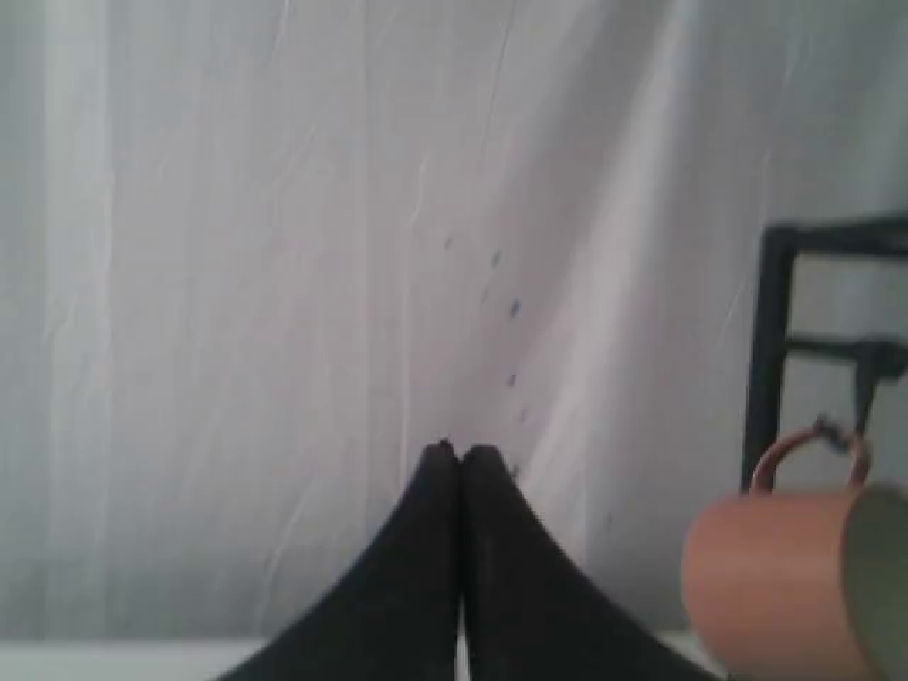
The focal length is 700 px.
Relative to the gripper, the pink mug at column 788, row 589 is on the right.
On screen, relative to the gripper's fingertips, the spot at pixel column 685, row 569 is lower.
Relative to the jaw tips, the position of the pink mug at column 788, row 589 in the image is lower.
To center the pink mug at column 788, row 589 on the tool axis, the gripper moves 5.8 in right and 6.0 in down.
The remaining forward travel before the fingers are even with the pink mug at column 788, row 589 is 5.8 in.
